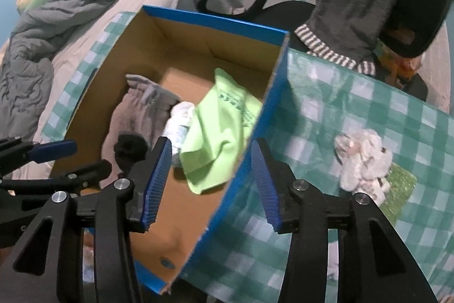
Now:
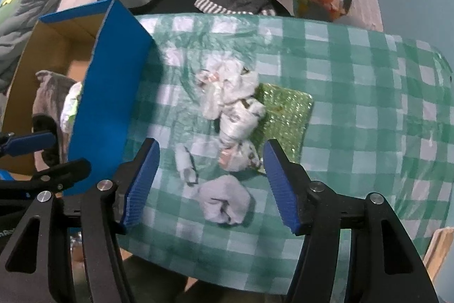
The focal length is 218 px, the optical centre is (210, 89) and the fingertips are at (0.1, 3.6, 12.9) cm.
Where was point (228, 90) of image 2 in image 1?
[371, 167]
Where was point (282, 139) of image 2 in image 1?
[389, 213]
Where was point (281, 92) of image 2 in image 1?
[399, 172]
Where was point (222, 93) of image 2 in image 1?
[363, 167]
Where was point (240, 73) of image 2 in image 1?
[381, 152]
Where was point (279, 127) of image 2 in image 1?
[389, 203]
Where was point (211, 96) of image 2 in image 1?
[352, 167]
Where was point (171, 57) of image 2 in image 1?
[308, 108]
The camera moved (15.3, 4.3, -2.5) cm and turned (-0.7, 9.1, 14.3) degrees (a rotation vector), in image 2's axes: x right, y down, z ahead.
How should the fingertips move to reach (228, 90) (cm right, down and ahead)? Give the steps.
Match in image 1: (371, 167)
Lens distortion: too large to triangulate
Depth ≈ 24.7 cm
Right of the camera = (x − centre x) × depth ÷ focal length = (228 − 210) × 24.7 ÷ 218 = 2.0 cm
Down from the camera = (y − centre y) × depth ÷ focal length = (90 − 89) × 24.7 ÷ 218 = 0.1 cm
From the fingertips = (right, down, depth) − fingertips = (2.0, 0.1, 24.7) − (0.1, 3.6, 12.9) = (1.9, -3.5, 11.8) cm
Between the fingers? no
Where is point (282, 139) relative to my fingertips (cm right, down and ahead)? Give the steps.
Match in image 1: (389, 213)
Lens distortion: too large to triangulate
Depth ≈ 24.1 cm
Right of the camera ≈ 8.5 cm
Down from the camera ≈ 5.8 cm
From the fingertips = (right, down, depth) − fingertips = (8.5, 5.8, 24.1) − (0.1, 3.6, 12.9) = (8.4, 2.2, 11.2) cm
Between the fingers? no
